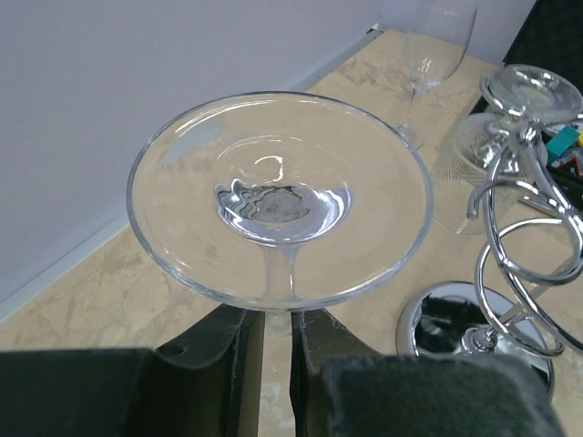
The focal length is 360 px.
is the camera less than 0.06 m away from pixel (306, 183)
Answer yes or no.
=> no
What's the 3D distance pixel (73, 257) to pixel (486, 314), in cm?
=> The distance is about 41.6 cm.
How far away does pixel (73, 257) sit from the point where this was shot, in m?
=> Around 0.400 m.
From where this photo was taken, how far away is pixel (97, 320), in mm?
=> About 358 mm from the camera.
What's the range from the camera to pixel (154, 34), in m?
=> Maybe 0.378 m.
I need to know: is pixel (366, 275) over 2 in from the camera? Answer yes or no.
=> yes
